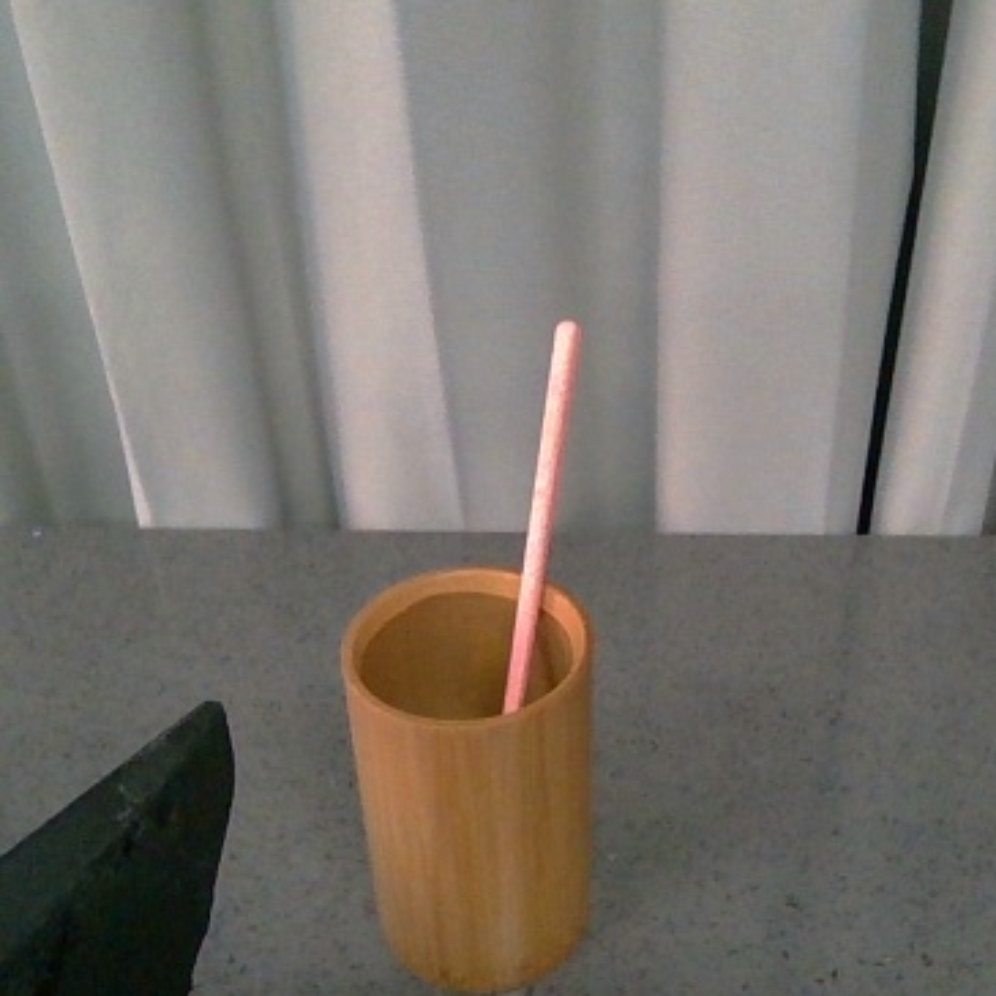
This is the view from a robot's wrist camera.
three-part fingertip move to the holder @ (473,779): 3.7 cm to the left, 16.9 cm down, 16.4 cm forward
L/R of the pinkish chopstick w.r.t. gripper: left
forward gripper travel left to the pinkish chopstick: 24.0 cm
